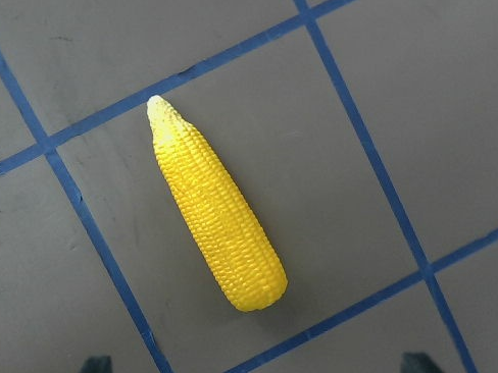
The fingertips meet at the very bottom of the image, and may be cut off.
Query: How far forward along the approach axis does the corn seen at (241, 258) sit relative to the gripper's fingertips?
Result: Around 191 millimeters to go.
